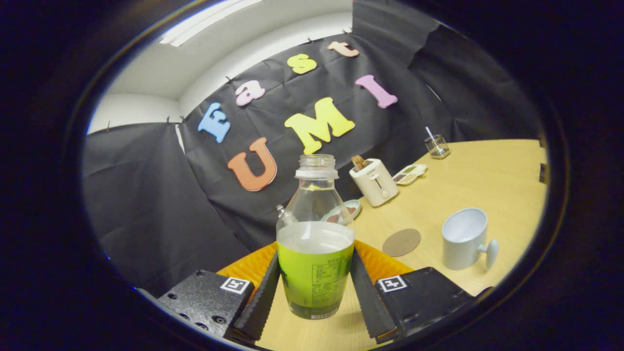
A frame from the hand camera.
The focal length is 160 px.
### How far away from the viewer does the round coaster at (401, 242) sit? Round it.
31 centimetres.

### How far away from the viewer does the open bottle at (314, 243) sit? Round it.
9 centimetres.

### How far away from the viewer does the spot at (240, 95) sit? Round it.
91 centimetres.

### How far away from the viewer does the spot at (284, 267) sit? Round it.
10 centimetres.

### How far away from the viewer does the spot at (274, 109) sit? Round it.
91 centimetres.

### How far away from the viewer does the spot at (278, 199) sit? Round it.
91 centimetres.

